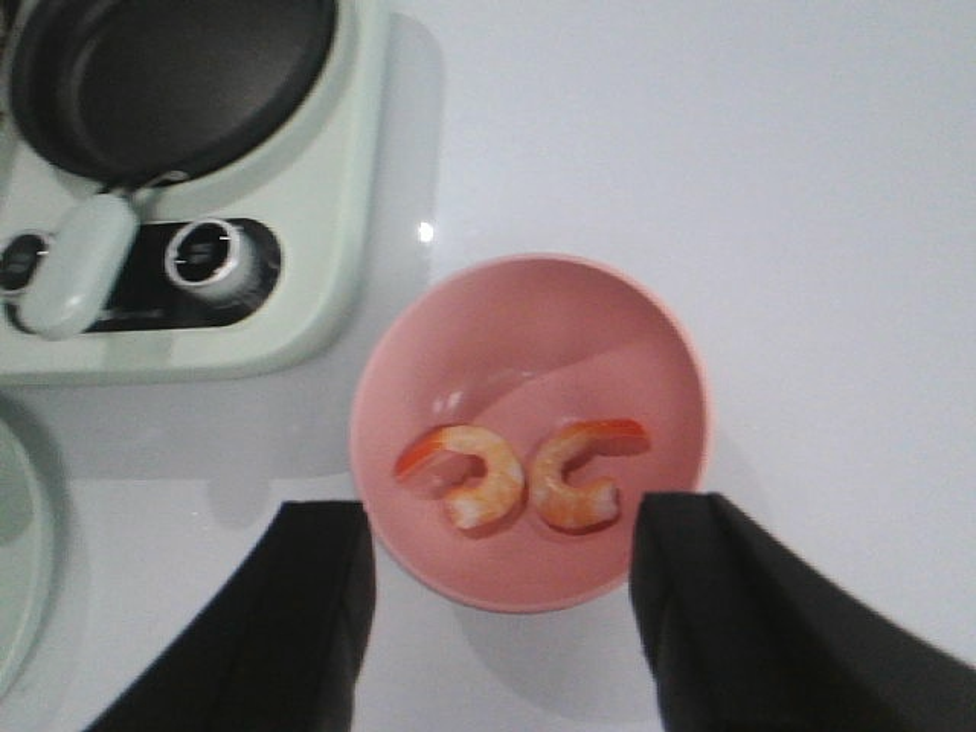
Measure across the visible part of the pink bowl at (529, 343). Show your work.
True span: about 13.4 cm
Opposite edges: (414, 572), (638, 285)
Span in the image = sqrt((638 - 414)^2 + (572 - 285)^2) = 364 px
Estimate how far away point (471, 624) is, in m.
0.314
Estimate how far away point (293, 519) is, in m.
0.102
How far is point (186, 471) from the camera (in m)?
0.364
